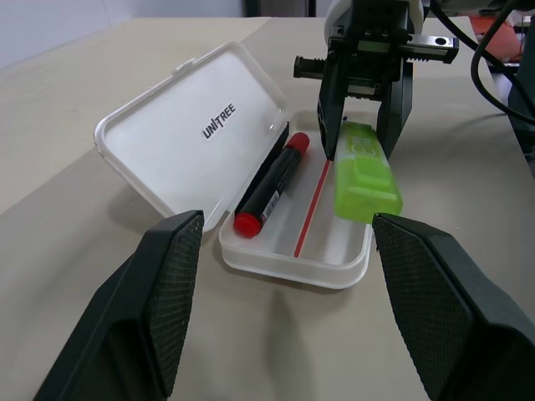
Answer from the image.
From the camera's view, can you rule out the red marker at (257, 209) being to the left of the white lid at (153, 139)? Yes
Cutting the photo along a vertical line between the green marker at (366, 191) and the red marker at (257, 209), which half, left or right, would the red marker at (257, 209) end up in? Left
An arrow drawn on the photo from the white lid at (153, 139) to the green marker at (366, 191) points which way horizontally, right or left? Right
